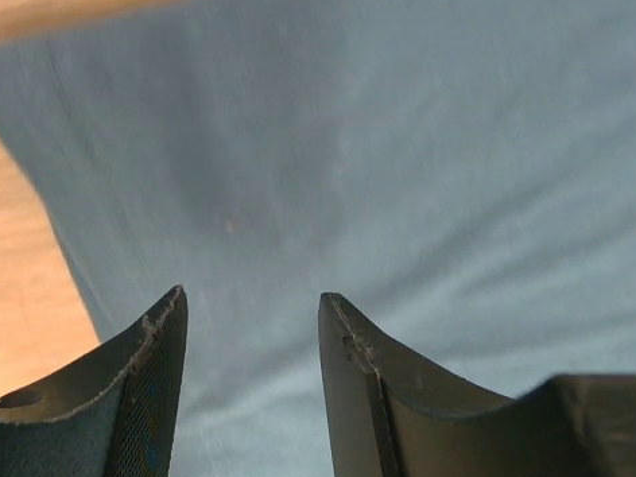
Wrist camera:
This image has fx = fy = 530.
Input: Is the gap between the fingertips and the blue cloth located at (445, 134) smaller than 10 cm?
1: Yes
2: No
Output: 1
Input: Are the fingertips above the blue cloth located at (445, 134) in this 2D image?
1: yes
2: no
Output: 2
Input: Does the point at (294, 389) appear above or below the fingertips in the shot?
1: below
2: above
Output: 1
